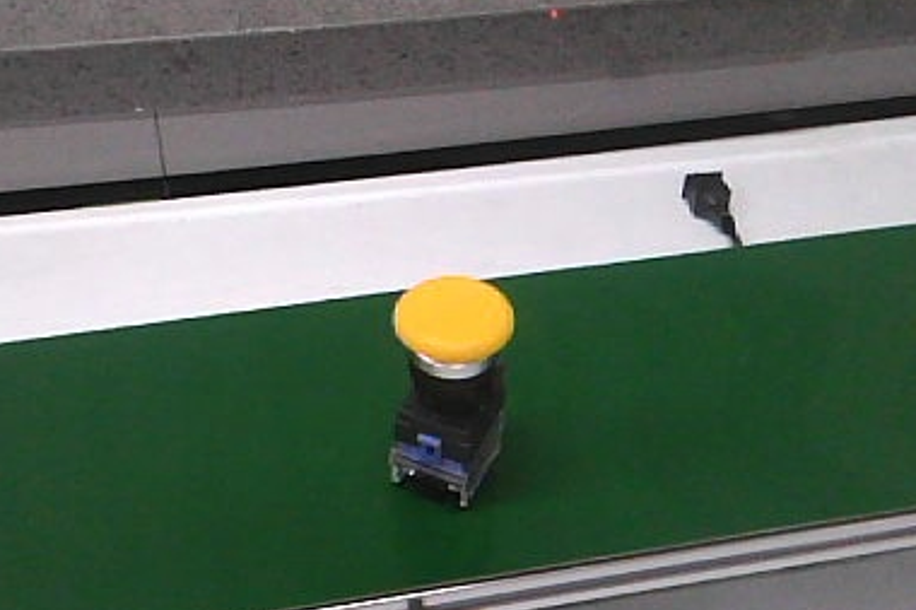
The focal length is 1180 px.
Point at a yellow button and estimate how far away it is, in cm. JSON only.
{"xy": [447, 317], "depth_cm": 35.5}
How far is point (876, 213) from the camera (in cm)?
64.1
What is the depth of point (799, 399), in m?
0.450
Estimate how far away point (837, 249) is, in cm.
50.9
